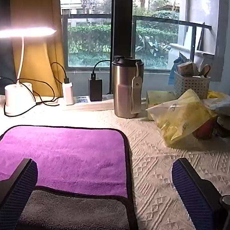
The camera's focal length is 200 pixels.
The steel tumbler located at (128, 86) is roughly 8.2 cm across.
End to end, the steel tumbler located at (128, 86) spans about 17.0 cm.
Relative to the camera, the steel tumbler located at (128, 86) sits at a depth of 51.4 cm.
